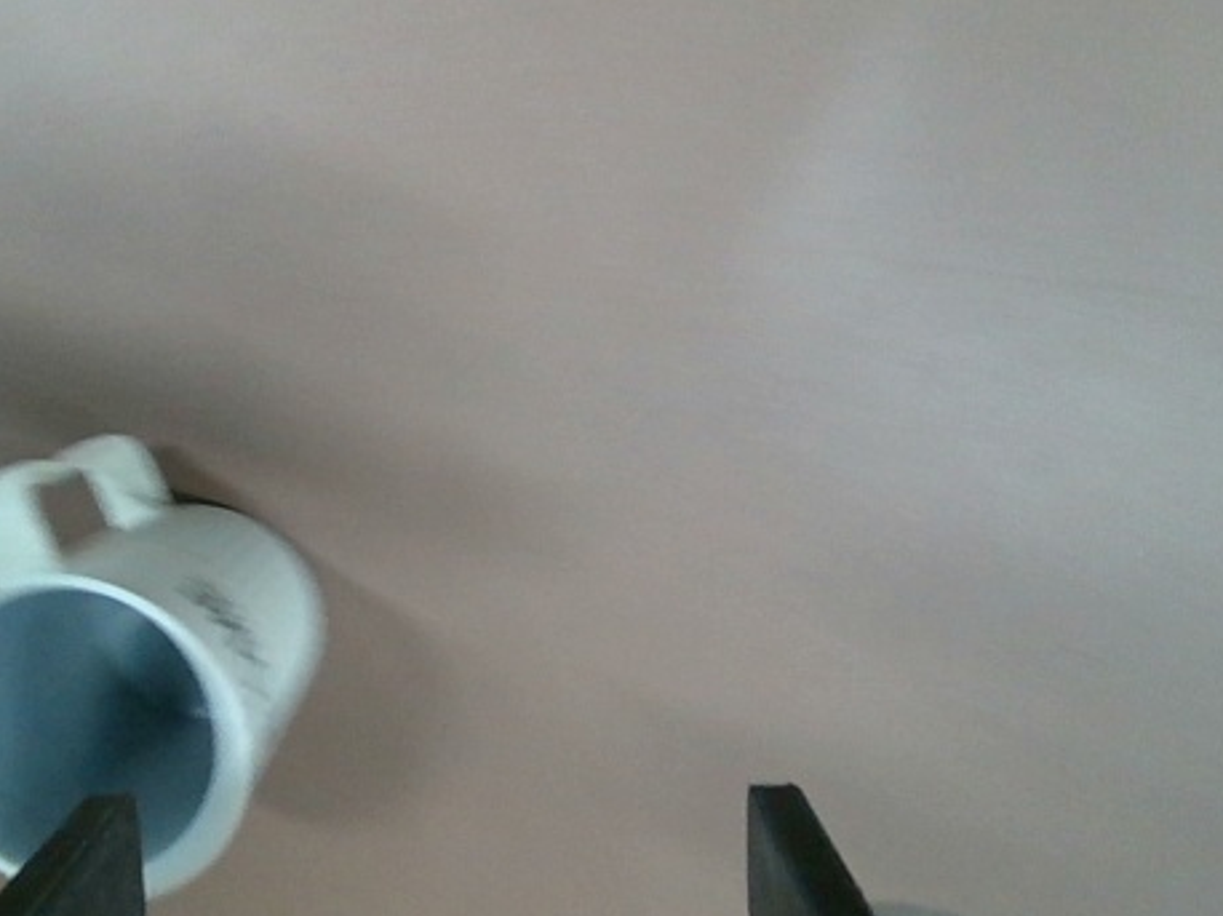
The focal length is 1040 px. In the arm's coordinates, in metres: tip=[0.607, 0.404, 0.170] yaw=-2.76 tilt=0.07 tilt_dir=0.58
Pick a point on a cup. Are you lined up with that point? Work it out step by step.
Cup: pixel (124, 682)
Spot straight below the gripper: (515, 546)
Offset right in the image ~ -0.125 m
Offset up in the image ~ -0.041 m
Image right, in the arm's axes = (cos(yaw), sin(yaw)) = (cos(-2.76), sin(-2.76)) = (-0.928, -0.372)
Image up, in the arm's axes = (-sin(yaw), cos(yaw)) = (0.372, -0.928)
Move = offset right * image right + offset up * image up = -0.125 * (-0.928, -0.372) + (-0.041) * (0.372, -0.928) = (0.101, 0.085) m
Target = tip + move = (0.607, 0.404) + (0.101, 0.085) = (0.708, 0.489) m
Length of the move = sqrt(0.101**2 + 0.085**2) = 0.132 m
Lined up (within 0.02 m)? 0.132 >= 0.02, so no
